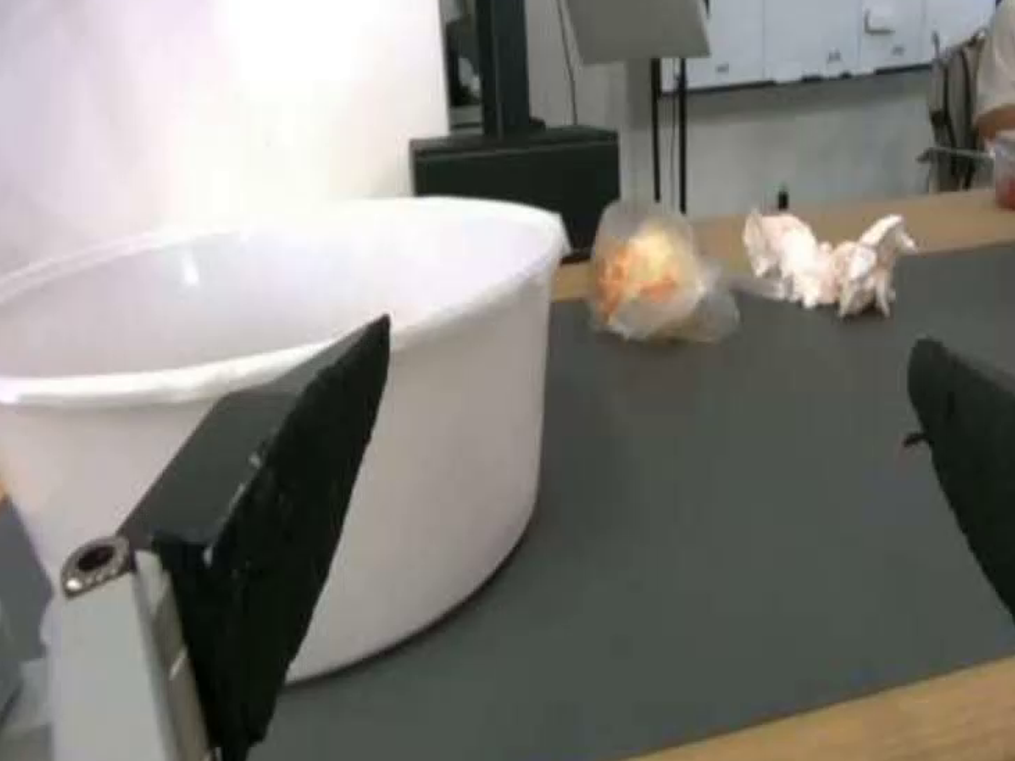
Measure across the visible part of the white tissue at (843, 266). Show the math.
Actual span ~ 10.5 cm
Edge pixels: (751, 263), (895, 268)
Apparent span = sqrt((895 - 751)**2 + (268 - 263)**2) = 144 px
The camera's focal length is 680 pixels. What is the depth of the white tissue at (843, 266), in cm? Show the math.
Depth = focal length * actual span / apparent span = 680 * 10.5 / 144 = 49.6 cm
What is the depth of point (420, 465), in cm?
20.9
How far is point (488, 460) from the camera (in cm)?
23.5
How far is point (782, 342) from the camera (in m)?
0.451
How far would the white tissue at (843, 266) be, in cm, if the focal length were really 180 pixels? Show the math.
Depth = focal length * actual span / apparent span = 180 * 10.5 / 144 = 13.1 cm
